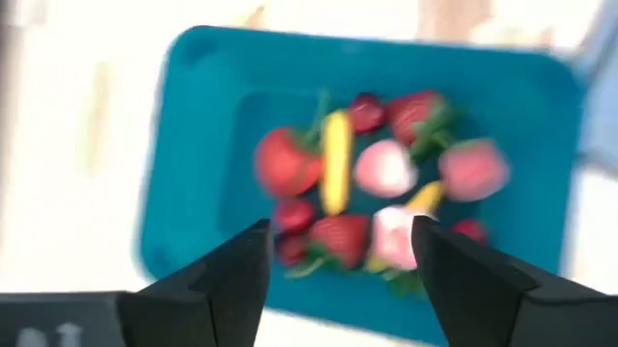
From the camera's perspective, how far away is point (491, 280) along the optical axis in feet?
0.214

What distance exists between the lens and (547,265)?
0.435 ft

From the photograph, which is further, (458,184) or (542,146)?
(458,184)

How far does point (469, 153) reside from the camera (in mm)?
163

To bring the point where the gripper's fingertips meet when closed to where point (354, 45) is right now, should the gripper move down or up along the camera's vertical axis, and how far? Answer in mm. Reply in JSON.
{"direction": "up", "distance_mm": 77}

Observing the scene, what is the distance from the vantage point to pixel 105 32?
0.234 metres

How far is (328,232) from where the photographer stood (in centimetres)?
17.0

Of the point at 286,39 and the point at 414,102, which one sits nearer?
the point at 286,39

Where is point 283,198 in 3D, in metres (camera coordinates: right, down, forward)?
(-0.017, 0.013, 0.187)

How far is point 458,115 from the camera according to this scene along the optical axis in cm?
17.1

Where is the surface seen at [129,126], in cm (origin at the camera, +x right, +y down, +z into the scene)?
(-13.3, -3.7, 22.7)

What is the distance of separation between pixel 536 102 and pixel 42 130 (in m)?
0.326

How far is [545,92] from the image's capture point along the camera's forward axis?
0.136m

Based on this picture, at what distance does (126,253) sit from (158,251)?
0.090 m

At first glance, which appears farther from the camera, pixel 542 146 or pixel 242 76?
pixel 242 76

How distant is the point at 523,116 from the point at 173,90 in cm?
17.3

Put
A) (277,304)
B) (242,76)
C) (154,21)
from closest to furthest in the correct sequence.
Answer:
(277,304), (242,76), (154,21)

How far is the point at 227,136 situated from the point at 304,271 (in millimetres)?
102

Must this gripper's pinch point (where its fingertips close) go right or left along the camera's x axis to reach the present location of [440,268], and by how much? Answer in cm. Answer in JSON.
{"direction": "right", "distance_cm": 2.5}

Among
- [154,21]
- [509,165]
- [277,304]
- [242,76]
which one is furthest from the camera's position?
[154,21]

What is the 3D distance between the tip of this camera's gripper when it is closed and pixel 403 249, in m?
0.064

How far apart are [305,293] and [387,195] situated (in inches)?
2.67

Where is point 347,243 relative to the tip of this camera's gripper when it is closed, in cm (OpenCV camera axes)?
(0.8, 1.6, 5.7)

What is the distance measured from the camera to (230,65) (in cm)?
17.7

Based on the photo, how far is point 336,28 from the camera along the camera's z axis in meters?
0.206

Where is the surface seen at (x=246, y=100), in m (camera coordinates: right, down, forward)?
(-0.044, -0.051, 0.211)
